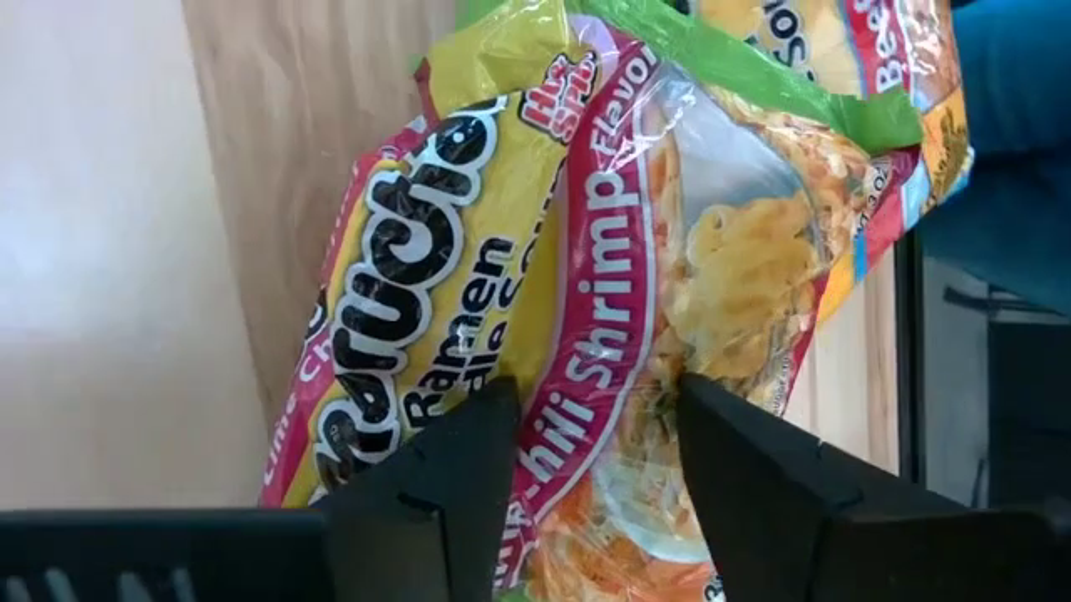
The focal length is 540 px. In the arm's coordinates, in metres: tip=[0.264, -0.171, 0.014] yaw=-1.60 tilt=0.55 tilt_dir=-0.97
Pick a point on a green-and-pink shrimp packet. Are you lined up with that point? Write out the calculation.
Green-and-pink shrimp packet: pixel (553, 285)
Going straight down, the gripper lands at: (590, 400)
Error right in the image ≈ -0.008 m
Error up in the image ≈ 0.023 m
Image right, in the arm's axes = (cos(yaw), sin(yaw)) = (cos(-1.60), sin(-1.60)) = (-0.029, -1.000)
Image up, in the arm's axes = (-sin(yaw), cos(yaw)) = (1.000, -0.029)
Move = error right · image right + error up · image up = -0.008 · (-0.029, -1.000) + 0.023 · (1.000, -0.029) = (0.023, 0.007) m
Goal = tip + move = (0.264, -0.171) + (0.023, 0.007) = (0.287, -0.164) m
Distance to move = √(0.023² + 0.007²) = 0.024 m
Lined up (within 0.02 m)? 0.024 ≥ 0.02, so no
